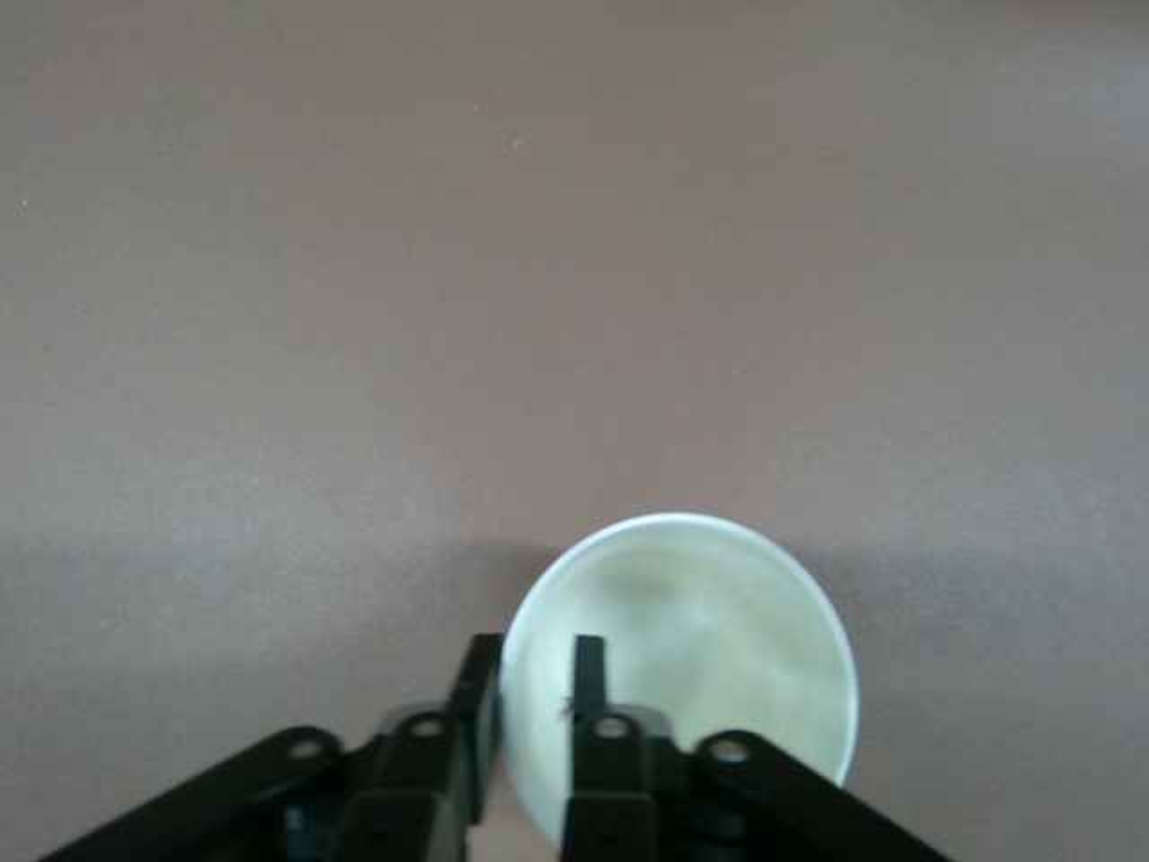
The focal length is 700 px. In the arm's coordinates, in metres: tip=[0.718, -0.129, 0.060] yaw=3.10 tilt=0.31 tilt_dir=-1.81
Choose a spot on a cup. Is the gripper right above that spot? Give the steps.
Cup: at (724, 636)
Spot straight below the gripper: (536, 697)
Gap right in the image ≈ 0.054 m
Gap up in the image ≈ 0.011 m
Image right, in the arm's axes = (cos(yaw), sin(yaw)) = (cos(3.10), sin(3.10)) = (-0.999, 0.042)
Image up, in the arm's axes = (-sin(yaw), cos(yaw)) = (-0.042, -0.999)
Move = gap right * image right + gap up * image up = 0.054 * (-0.999, 0.042) + 0.011 * (-0.042, -0.999) = (-0.054, -0.009) m
Goal = tip + move = (0.718, -0.129) + (-0.054, -0.009) = (0.664, -0.138) m
Distance to move = sqrt((-0.054)^2 + (-0.009)^2) = 0.055 m
Lined up (within 0.02 m)? 0.055 >= 0.02, so no
